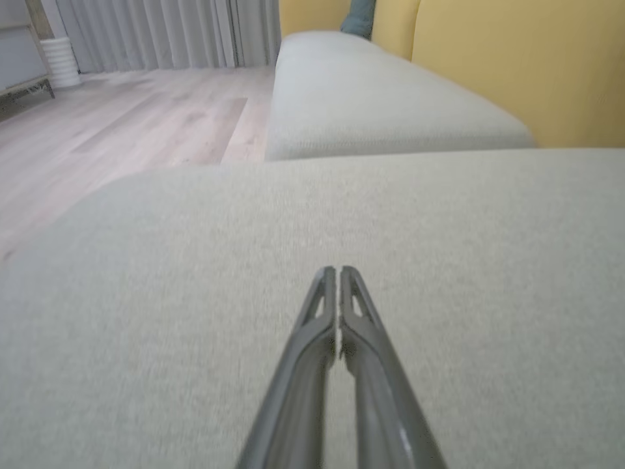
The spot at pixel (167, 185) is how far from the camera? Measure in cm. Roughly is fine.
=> Roughly 40 centimeters from the viewpoint.
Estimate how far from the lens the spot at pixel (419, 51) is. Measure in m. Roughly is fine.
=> Depth: 1.35 meters.
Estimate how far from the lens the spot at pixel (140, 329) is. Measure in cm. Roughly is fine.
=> It's 21 centimeters away.
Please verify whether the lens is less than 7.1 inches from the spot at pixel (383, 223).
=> no
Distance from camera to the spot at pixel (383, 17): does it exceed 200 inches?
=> no
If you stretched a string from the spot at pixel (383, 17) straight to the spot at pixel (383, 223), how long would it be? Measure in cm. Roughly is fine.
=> It's about 203 centimeters.
